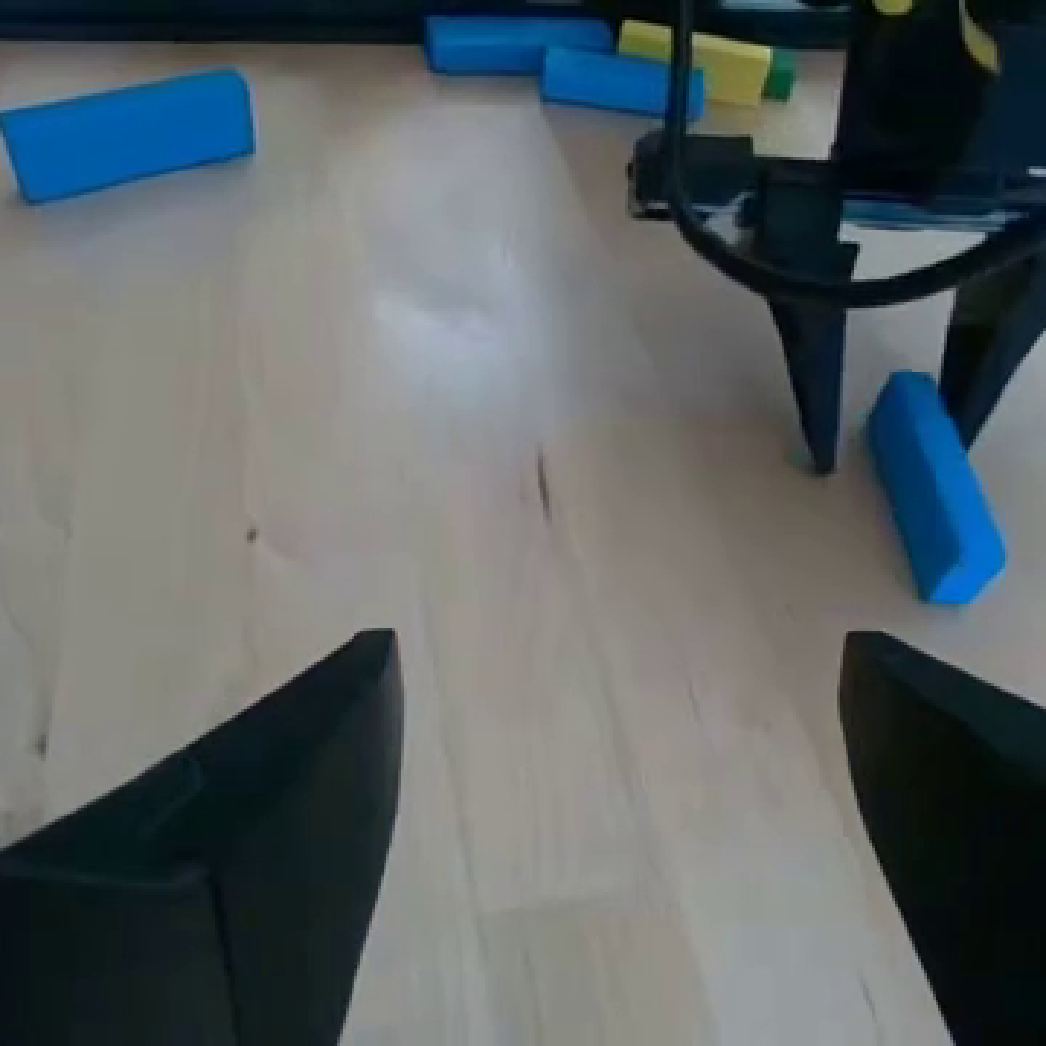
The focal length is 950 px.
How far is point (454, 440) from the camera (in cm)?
30.0
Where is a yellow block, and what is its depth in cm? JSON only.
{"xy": [730, 59], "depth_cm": 45.0}
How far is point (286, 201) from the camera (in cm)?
37.0
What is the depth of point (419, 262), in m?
0.355
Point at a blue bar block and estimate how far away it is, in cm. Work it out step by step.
Location: (486, 47)
Edges: (428, 43), (611, 47)
Size in pixels = sqrt((611 - 428)**2 + (47 - 43)**2) = 183 px
Real size ~ 8.8 cm
Depth = focal length * real size / size in pixels = 950 * 8.8 / 183 = 45.7 cm
